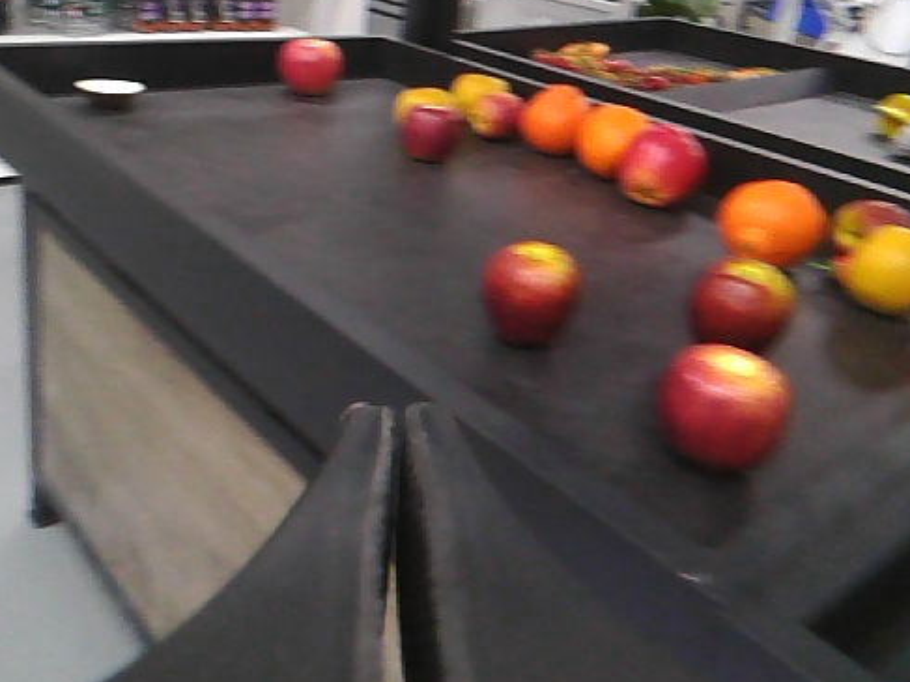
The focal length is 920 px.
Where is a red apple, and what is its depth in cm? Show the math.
Location: (533, 277)
Endpoints: (532, 241), (532, 346)
Span in pixels = 346 - 241 = 105 px
True span ≈ 8.2 cm
Depth = focal length × true span / span in pixels = 920 × 8.2 / 105 = 71.8 cm
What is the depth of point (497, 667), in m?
0.064
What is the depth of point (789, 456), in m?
0.635
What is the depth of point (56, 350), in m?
1.307
